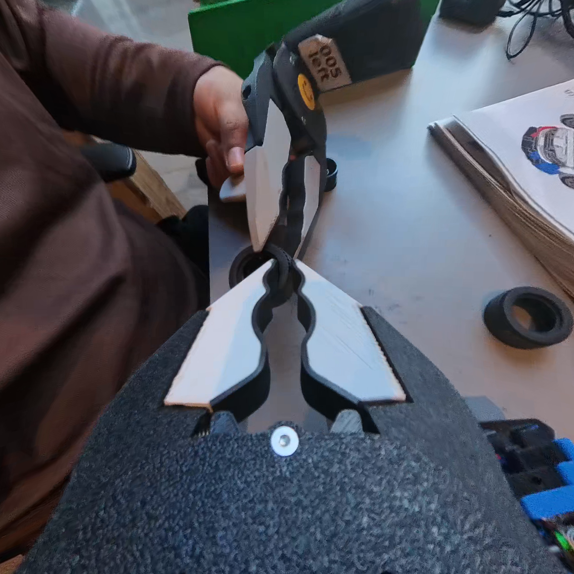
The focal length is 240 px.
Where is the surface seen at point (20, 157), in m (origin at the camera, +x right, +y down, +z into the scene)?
(-0.192, -0.093, 0.173)

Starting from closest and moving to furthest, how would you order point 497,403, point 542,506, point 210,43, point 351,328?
point 351,328 → point 542,506 → point 497,403 → point 210,43

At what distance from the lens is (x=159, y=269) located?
25.5 cm

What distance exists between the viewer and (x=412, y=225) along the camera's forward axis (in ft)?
0.77

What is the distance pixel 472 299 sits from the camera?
0.20 meters

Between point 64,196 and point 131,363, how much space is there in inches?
5.81

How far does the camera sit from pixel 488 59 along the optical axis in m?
0.31

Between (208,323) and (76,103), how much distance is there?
314 mm

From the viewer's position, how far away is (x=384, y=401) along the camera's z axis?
0.210 ft

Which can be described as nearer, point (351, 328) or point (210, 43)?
point (351, 328)

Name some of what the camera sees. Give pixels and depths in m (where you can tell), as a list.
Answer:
- grey table (404, 233): 0.233 m
- loose black tyre (528, 320)
- green box (248, 34): 0.268 m
- smaller black wheel (331, 177)
- open instruction booklet (512, 174): 0.212 m

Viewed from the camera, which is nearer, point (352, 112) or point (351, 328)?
point (351, 328)

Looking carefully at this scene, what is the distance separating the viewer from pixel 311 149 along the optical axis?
203 mm

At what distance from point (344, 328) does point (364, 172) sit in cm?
24.0

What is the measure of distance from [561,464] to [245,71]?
0.44 meters

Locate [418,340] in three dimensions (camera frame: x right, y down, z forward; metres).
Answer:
(0.106, 0.043, 0.193)

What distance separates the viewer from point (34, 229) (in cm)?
16.9

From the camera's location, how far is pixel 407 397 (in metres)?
0.07
